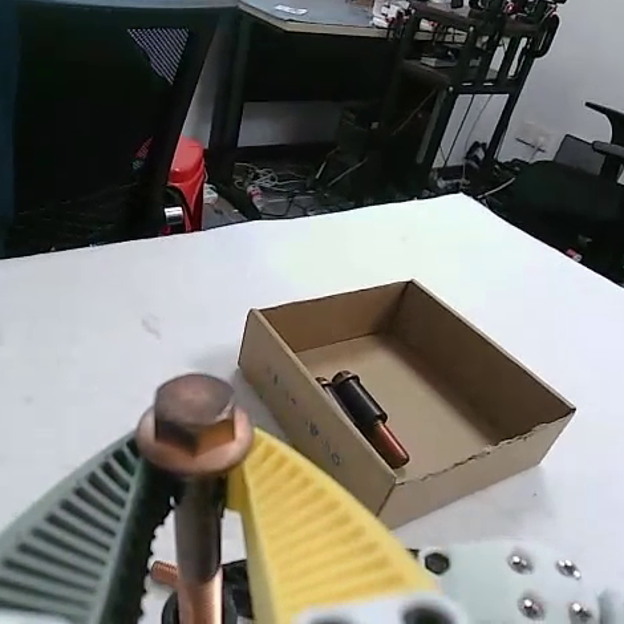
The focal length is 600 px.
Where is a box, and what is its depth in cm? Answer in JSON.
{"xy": [474, 418], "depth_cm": 41.5}
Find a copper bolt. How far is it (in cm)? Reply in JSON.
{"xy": [194, 434], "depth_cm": 11.2}
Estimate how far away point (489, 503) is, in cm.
35.7
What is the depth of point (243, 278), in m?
0.523
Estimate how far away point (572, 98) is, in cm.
227.8
